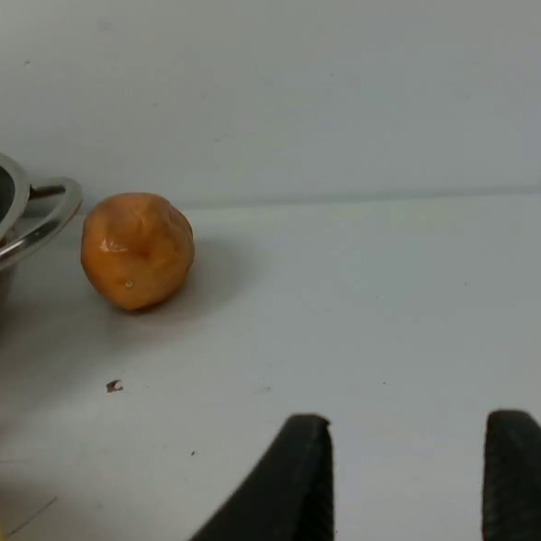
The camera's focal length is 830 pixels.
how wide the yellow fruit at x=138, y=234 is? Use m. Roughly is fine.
0.06
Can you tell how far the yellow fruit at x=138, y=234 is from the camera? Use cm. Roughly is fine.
46
